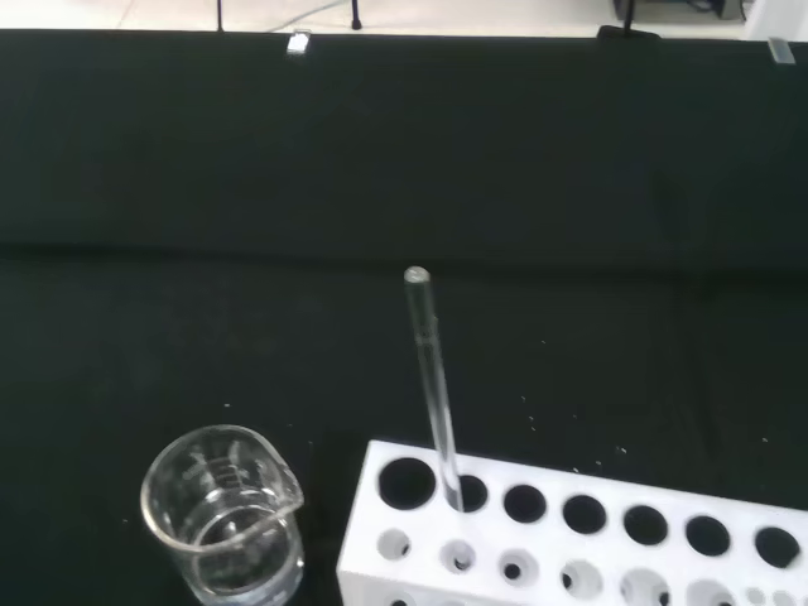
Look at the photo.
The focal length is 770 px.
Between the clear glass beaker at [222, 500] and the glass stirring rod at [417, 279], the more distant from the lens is the clear glass beaker.
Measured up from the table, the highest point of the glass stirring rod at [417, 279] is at 24.8 cm.
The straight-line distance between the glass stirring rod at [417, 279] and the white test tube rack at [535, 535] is 17.0 cm.
